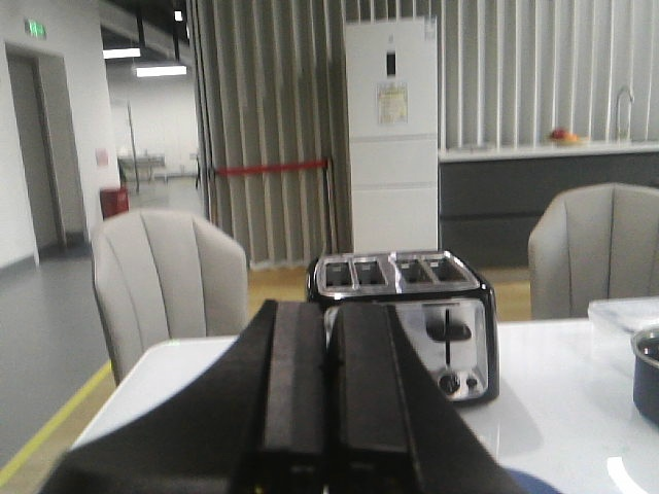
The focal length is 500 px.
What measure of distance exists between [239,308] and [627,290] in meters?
1.296

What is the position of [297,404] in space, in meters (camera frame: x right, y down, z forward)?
(-0.005, 0.029, 0.082)

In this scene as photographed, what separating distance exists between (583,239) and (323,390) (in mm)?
1873

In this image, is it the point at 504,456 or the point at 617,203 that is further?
the point at 617,203

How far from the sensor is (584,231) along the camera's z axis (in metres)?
1.745

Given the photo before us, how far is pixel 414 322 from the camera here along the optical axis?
66.9 cm

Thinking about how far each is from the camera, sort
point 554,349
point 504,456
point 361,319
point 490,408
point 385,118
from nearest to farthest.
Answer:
point 361,319 → point 504,456 → point 490,408 → point 554,349 → point 385,118

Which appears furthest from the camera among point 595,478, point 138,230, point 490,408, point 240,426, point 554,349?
point 138,230

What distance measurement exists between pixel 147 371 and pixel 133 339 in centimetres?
70.0

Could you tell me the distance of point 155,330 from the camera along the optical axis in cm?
161.0

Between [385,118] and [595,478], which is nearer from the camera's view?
[595,478]

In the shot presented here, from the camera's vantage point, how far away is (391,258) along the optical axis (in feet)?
2.803

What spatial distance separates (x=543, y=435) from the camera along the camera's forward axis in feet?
2.098

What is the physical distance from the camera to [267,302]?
117mm

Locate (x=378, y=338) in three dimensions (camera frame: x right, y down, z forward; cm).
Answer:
(1.0, 2.3, 10.1)

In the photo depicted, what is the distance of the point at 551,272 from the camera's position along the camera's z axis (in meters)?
1.730

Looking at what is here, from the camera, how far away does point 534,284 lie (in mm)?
1736

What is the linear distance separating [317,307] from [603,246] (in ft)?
6.147

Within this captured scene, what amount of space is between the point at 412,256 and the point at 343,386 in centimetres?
78.7

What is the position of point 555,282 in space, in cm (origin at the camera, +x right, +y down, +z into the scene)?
(77.1, 20.0, 174.0)

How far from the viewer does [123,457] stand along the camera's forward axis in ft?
0.204

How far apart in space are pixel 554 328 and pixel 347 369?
0.976 metres
